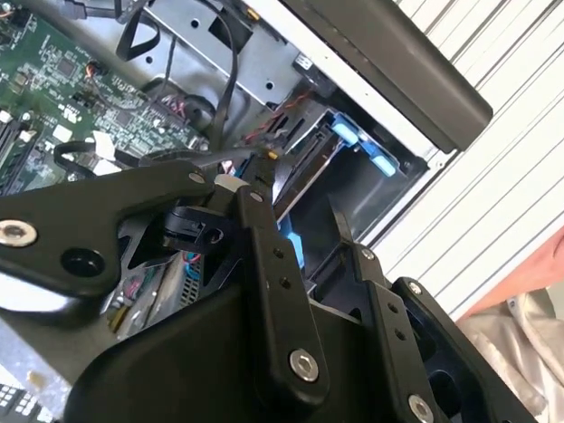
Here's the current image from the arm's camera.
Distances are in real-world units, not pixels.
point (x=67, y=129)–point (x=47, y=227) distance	30 centimetres
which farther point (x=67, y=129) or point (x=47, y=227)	point (x=67, y=129)
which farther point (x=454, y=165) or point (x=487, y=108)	point (x=454, y=165)
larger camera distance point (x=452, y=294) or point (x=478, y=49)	point (x=452, y=294)
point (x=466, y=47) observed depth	34 centimetres
